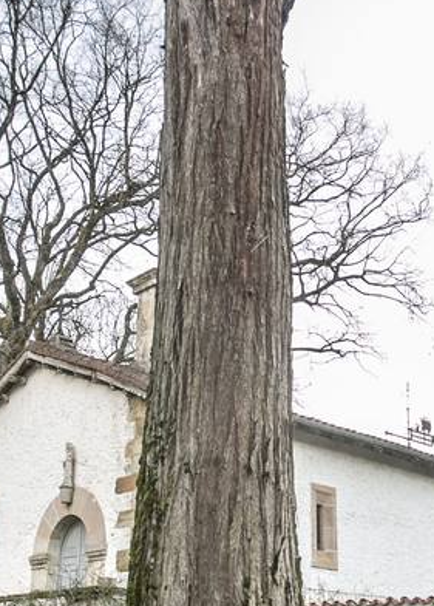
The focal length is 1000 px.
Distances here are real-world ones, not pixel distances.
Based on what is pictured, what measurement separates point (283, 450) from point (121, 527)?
345 inches

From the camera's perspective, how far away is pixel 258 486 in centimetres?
613

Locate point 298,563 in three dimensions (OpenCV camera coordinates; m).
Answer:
(0.51, 1.62, 6.18)

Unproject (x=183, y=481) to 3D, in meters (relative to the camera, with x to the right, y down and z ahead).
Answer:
(-0.21, 1.10, 6.12)

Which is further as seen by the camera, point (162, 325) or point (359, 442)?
point (359, 442)

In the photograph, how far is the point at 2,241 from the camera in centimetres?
2227

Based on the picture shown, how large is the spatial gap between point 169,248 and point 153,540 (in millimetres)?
1975

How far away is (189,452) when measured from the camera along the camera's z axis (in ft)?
20.3

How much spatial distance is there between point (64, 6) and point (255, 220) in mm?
17457

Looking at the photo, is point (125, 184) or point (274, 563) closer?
point (274, 563)

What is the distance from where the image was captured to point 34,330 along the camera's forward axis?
21554 mm

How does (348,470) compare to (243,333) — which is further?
(348,470)

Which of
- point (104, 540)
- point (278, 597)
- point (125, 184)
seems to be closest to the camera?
point (278, 597)

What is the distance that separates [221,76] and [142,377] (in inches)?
349

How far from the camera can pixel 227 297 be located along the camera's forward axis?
651cm

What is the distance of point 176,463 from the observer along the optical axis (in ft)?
20.3

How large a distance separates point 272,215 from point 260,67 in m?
1.09

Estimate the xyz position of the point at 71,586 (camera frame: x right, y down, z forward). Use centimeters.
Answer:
(-214, 418, 1442)

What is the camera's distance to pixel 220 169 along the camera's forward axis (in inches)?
269

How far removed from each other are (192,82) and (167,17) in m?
0.65

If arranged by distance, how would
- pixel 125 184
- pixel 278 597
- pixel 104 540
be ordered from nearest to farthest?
1. pixel 278 597
2. pixel 104 540
3. pixel 125 184

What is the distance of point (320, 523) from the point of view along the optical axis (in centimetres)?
1642

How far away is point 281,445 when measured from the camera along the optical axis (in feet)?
20.9
